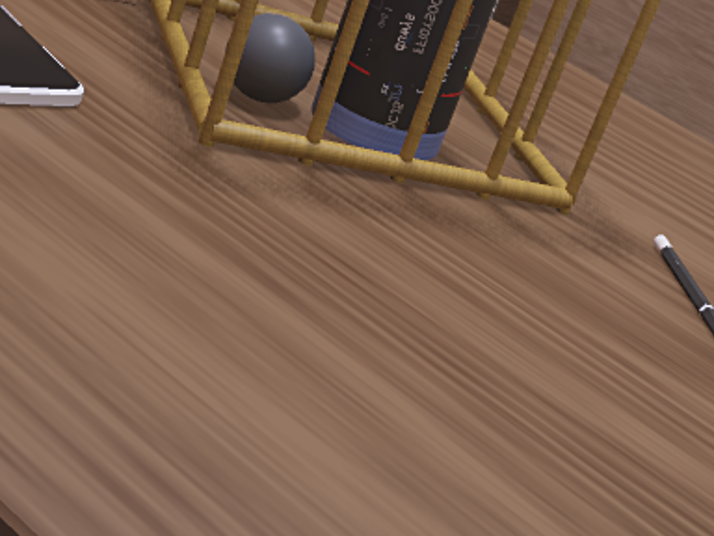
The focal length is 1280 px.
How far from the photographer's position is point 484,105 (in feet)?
2.358

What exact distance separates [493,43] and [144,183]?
0.422 metres

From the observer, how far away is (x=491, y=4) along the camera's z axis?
60.2cm

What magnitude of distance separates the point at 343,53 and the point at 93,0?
0.183 metres

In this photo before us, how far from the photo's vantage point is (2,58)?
551mm

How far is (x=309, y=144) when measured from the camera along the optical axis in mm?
573

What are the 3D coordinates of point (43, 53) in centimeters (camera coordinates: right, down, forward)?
(-13.4, -9.3, 57.1)

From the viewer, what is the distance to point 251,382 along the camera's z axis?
1.350 ft

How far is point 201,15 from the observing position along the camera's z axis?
59.4 cm

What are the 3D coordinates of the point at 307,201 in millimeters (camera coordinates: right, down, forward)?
(-20, -28, 545)

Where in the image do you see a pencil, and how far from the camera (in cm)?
(700, 302), 57.4 cm

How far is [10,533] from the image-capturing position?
0.328 metres

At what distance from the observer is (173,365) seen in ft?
1.333
